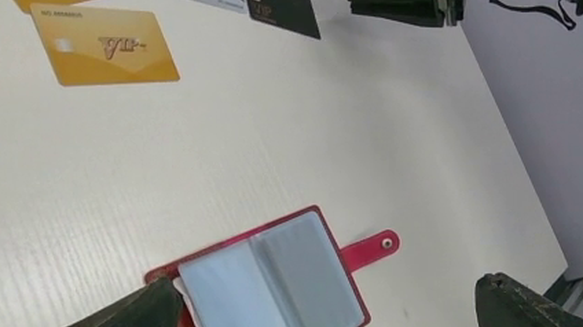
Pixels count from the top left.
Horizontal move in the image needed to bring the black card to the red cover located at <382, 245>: right.
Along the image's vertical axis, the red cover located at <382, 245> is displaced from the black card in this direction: down.
